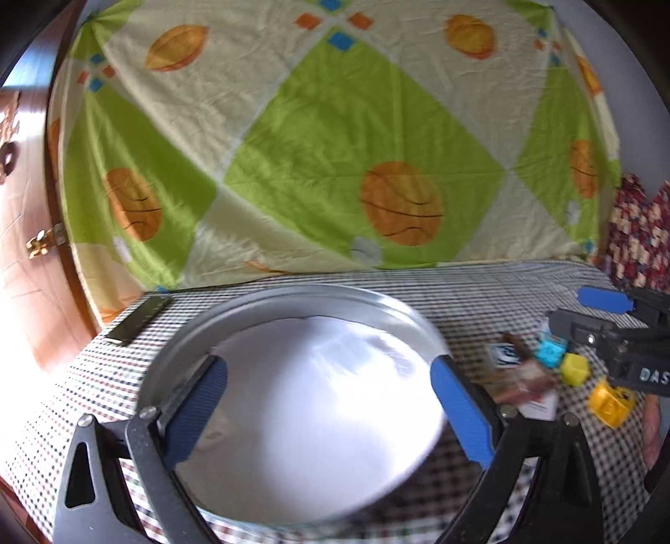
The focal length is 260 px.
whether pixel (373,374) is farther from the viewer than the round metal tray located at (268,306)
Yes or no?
No
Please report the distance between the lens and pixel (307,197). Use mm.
408
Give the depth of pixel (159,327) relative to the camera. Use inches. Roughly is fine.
14
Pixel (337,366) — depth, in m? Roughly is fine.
0.26
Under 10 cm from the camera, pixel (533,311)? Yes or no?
No
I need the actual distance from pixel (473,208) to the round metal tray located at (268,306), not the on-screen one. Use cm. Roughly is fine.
41
